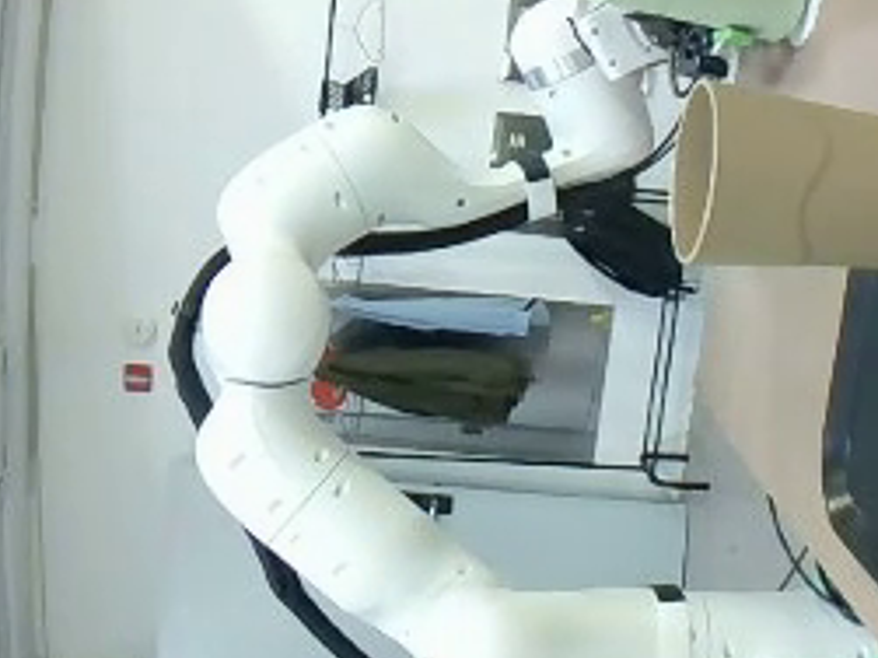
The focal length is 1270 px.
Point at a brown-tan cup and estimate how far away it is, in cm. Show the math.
Location: (785, 180)
Opposite edges: (846, 265), (850, 114)
Size in the image = sqrt((850 - 846)^2 + (265 - 114)^2) = 151 px
Real size: about 6.9 cm
Depth = focal length * real size / size in the image = 1270 * 6.9 / 151 = 58.0 cm
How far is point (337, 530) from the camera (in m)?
0.945
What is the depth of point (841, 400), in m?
0.788
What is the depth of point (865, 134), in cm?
56.1
